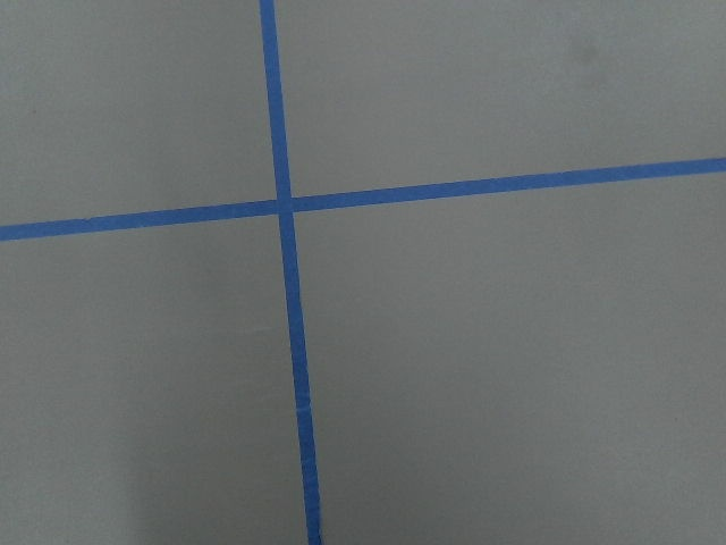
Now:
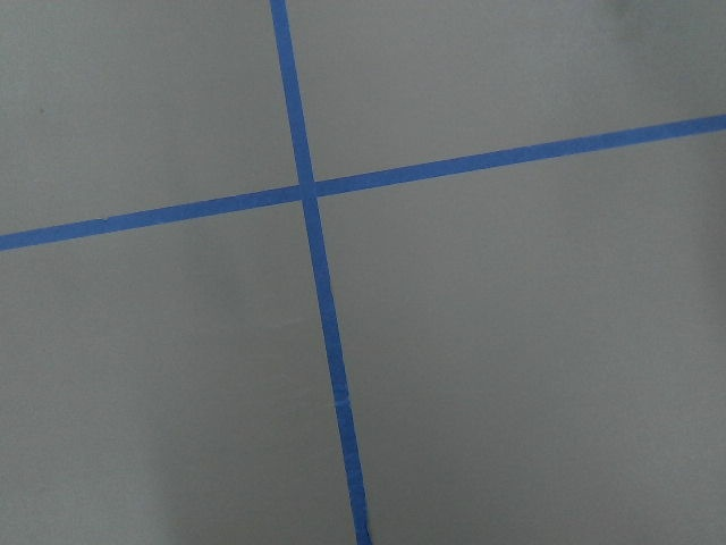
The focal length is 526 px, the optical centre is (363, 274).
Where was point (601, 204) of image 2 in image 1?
[559, 237]
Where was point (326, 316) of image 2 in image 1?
[293, 325]
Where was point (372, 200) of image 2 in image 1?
[345, 219]
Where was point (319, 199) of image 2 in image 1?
[295, 214]
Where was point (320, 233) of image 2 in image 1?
[293, 246]
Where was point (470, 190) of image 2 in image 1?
[437, 215]
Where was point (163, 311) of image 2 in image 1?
[138, 311]
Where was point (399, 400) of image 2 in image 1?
[358, 410]
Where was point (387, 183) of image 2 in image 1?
[360, 203]
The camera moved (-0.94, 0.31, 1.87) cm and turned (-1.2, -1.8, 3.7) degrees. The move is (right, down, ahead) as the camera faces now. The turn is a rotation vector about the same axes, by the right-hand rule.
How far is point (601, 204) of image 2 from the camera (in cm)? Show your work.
Same point in image 1: (559, 237)
Lens distortion: small
Corrected for the turn = (559, 237) rotated by (1.2, 1.8, -3.7) degrees = (575, 212)
Shift in x = 575 - 601 = -26 px
Pixels from centre = 575 - 363 = 212 px
Depth = (focal length × move right - pixels from centre × move ahead) / shift = (526 × (-0.94) - 212 × 1.87) / (-26) = (-494.44 - 396.44) / (-26) = -890.88 / (-26) = 34.3 cm
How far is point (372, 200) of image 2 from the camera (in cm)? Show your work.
Same point in image 1: (345, 219)
Lens distortion: small
Corrected for the turn = (345, 219) rotated by (1.2, 1.8, -3.7) degrees = (358, 209)
Shift in x = 358 - 372 = -14 px
Pixels from centre = 358 - 363 = -5 px
Depth = (focal length × move right - pixels from centre × move ahead) / shift = (526 × (-0.94) - (-5) × 1.87) / (-14) = (-494.44 - (-9.35)) / (-14) = -485.09 / (-14) = 34.6 cm
